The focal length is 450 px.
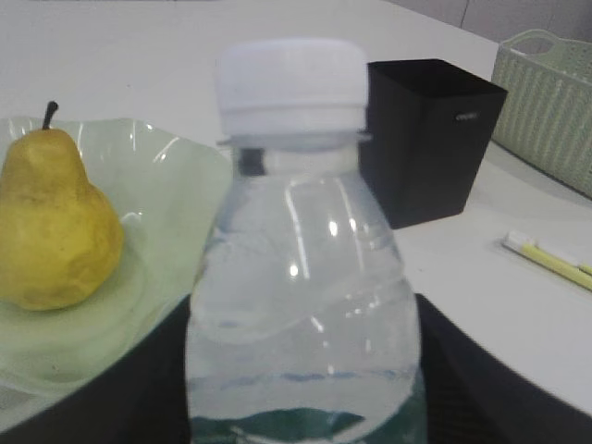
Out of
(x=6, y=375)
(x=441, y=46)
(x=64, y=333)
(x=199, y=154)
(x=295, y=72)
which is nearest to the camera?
(x=295, y=72)

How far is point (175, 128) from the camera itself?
0.438 meters

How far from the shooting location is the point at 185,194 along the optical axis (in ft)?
0.984

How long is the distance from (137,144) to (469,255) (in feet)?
0.811

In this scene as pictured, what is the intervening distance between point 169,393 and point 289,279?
0.030m

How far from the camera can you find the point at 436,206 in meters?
0.354

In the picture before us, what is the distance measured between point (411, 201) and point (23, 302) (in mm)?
249

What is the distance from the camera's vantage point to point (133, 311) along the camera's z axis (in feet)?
0.801

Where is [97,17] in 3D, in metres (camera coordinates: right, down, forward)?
(-0.321, -0.308, 0.743)

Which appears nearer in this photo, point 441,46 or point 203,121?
point 203,121

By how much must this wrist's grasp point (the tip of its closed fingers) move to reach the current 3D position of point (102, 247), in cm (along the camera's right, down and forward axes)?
(-10.2, -1.1, 11.5)

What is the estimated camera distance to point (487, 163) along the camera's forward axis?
46.7cm

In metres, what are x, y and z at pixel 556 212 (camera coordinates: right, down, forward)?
(0.225, 0.004, 0.398)

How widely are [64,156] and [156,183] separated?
3.37 inches

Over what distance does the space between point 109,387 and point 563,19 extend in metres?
1.820

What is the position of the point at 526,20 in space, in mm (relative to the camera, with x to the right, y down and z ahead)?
(722, -585, 1438)

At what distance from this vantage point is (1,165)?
289 millimetres

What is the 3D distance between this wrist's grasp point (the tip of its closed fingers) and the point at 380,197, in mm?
238

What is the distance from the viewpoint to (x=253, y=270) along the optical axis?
8.7 centimetres

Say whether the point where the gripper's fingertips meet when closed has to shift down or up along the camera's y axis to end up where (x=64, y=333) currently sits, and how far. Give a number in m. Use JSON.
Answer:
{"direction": "down", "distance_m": 0.031}

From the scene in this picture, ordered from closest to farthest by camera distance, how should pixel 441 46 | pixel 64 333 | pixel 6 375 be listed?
pixel 6 375 < pixel 64 333 < pixel 441 46

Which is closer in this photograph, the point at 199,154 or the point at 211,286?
the point at 211,286

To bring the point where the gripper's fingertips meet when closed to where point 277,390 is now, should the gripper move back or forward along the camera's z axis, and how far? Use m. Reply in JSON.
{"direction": "back", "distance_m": 0.038}

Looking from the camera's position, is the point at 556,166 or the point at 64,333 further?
the point at 556,166

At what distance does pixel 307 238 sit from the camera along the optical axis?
8.8 centimetres

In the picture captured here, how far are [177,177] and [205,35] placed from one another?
0.490 metres

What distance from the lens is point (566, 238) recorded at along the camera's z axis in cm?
36.3
